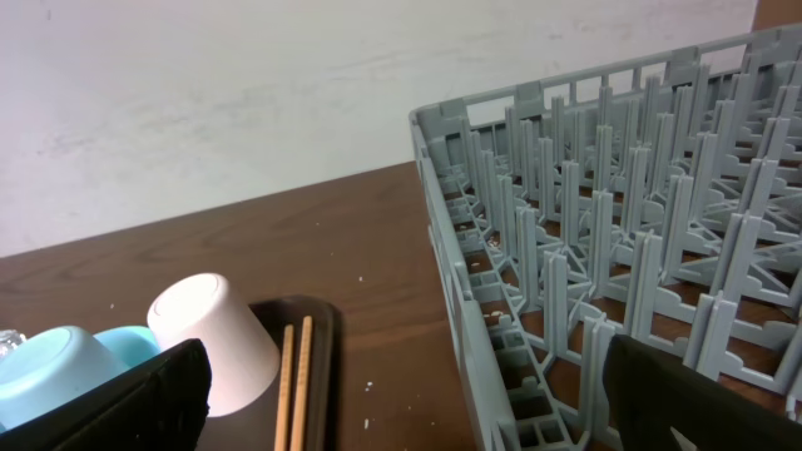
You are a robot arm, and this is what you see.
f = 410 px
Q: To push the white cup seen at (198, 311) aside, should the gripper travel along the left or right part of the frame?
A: left
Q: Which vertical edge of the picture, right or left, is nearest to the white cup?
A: left
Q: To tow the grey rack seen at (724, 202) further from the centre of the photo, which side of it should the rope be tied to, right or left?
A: right
